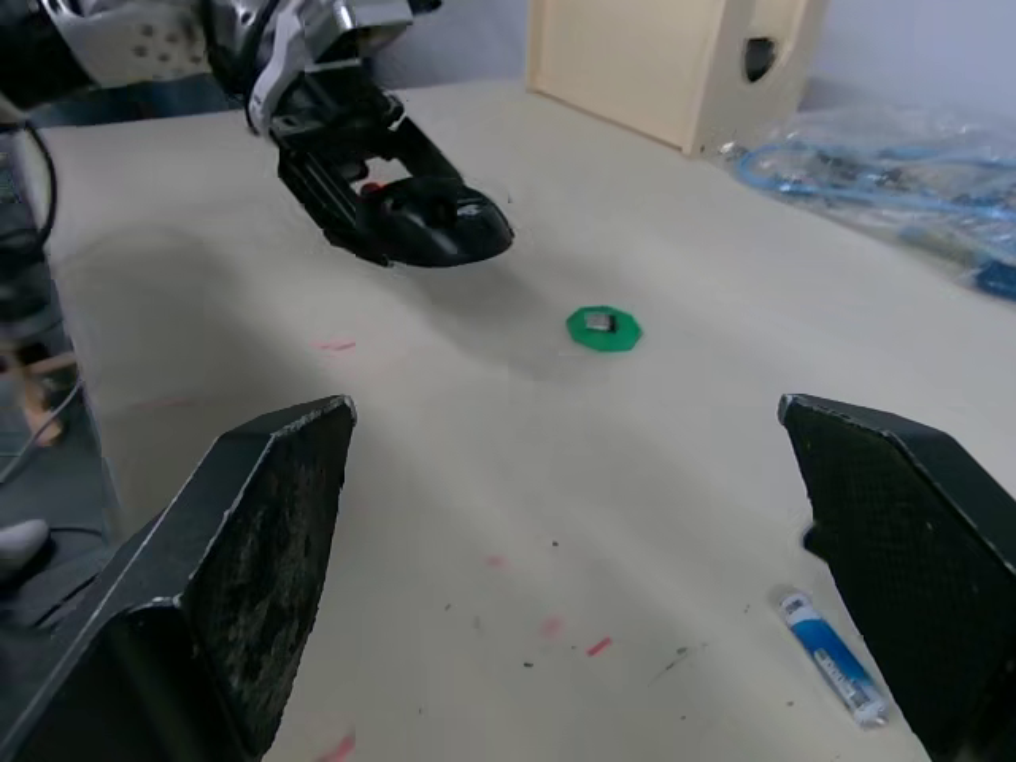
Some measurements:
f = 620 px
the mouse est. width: 5 centimetres
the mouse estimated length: 7 centimetres
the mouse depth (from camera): 30 centimetres
